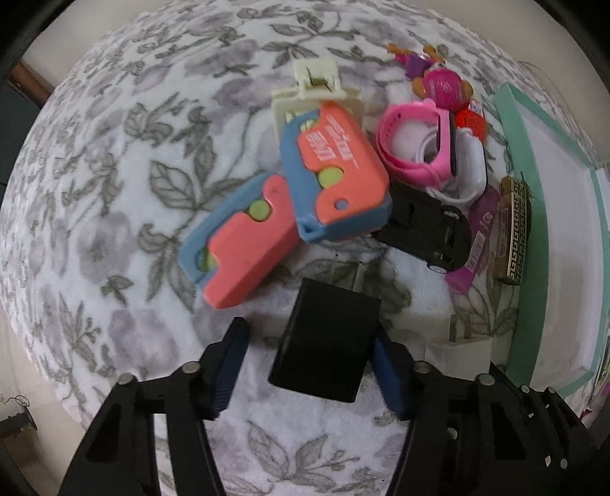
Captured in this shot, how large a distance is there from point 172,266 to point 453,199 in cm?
16.7

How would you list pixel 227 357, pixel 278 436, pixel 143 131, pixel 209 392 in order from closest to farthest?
1. pixel 209 392
2. pixel 227 357
3. pixel 278 436
4. pixel 143 131

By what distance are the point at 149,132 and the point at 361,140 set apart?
16.4cm

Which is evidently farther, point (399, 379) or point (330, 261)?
point (330, 261)

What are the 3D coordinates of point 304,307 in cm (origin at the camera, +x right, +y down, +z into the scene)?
(0.0, 1.9, 9.9)

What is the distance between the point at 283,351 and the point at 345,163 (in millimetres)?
82

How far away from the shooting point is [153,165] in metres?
0.13

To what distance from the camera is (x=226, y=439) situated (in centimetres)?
11.5

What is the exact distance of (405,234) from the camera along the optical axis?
0.10 m

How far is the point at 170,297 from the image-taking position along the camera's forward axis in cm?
12.4

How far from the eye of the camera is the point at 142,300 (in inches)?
4.90

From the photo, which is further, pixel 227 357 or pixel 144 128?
pixel 144 128

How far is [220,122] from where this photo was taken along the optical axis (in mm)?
134

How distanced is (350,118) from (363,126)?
43 millimetres

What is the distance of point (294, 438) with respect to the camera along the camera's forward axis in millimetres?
115

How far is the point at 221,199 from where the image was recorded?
0.13 m

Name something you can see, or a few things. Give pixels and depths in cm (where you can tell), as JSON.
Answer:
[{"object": "coral-and-blue toy", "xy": [290, 214]}, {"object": "cream clip", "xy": [317, 84], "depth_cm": 9.1}, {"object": "black plug adapter", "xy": [328, 342], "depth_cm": 9.6}]

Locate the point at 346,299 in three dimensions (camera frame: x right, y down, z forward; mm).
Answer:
(19, 16, 99)
